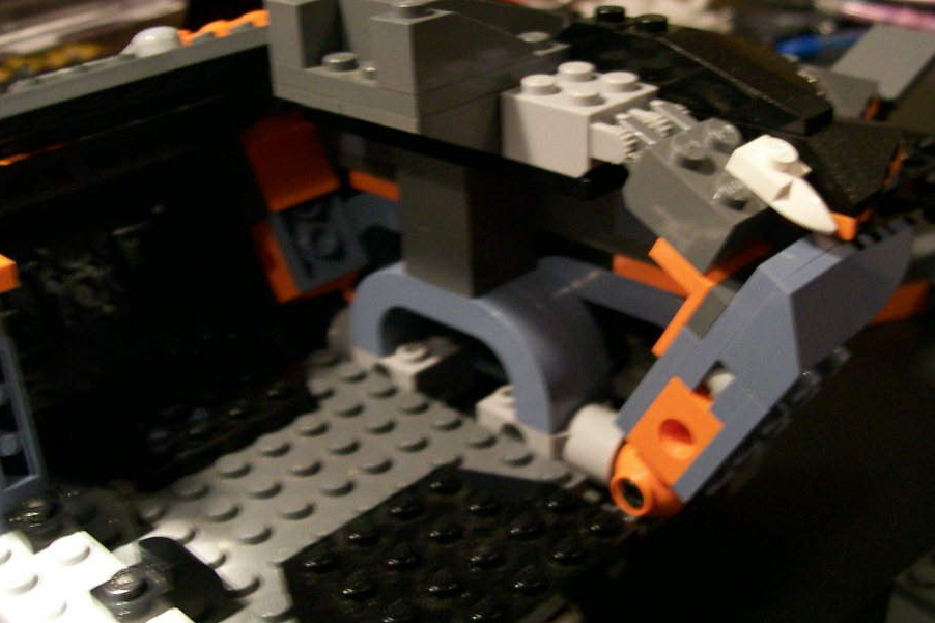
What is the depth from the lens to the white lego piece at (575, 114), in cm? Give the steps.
Opposite edges: (501, 97), (655, 97)
True size across the view ≈ 2.2 cm
Apparent size = 655 - 501 = 154 px
Focal length ≈ 1100 px
Distance = focal length × true size / apparent size = 1100 × 2.2 / 154 = 15.7 cm
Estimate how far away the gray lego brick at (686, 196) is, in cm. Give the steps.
Opposite edges: (653, 142), (711, 269)
True size across the view ≈ 1.9 cm
Apparent size = √((711 - 653)² + (269 - 142)²) = 140 px
Distance = focal length × true size / apparent size = 1100 × 1.9 / 140 = 14.9 cm
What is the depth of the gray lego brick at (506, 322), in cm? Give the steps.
Opposite edges: (367, 276), (607, 382)
True size across the view ≈ 4.6 cm
Apparent size = √((607 - 367)² + (382 - 276)²) = 262 px
Distance = focal length × true size / apparent size = 1100 × 4.6 / 262 = 19.3 cm
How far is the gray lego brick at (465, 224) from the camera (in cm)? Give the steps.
Opposite edges: (466, 167), (466, 296)
True size across the view ≈ 2.1 cm
Apparent size = 296 - 167 = 129 px
Distance = focal length × true size / apparent size = 1100 × 2.1 / 129 = 17.9 cm
